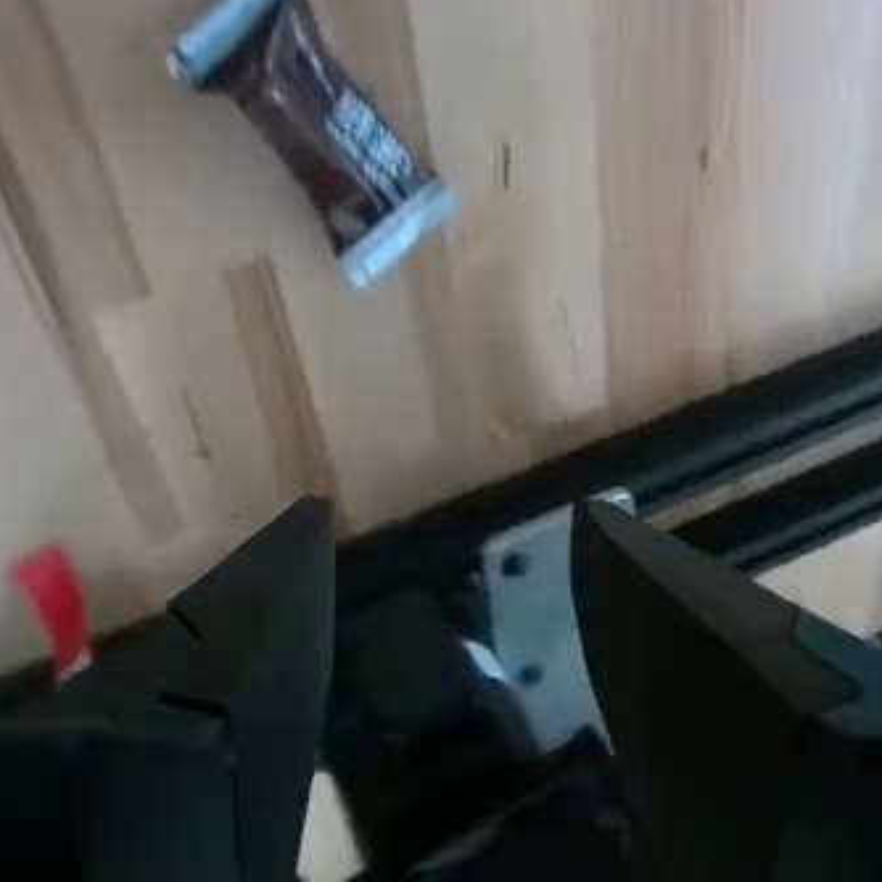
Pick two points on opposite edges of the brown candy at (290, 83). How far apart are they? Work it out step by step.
Actual size: about 6.8 cm
Endpoints: (218, 0), (421, 236)
Apparent size = sqrt((421 - 218)^2 + (236 - 0)^2) = 311 px
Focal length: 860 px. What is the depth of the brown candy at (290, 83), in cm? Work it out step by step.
Depth = focal length * actual size / apparent size = 860 * 6.8 / 311 = 18.8 cm
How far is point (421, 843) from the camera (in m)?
0.191
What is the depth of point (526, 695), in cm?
21.6
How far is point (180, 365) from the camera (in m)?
0.212
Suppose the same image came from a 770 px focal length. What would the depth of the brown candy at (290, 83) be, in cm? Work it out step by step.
Depth = focal length * actual size / apparent size = 770 * 6.8 / 311 = 16.8 cm
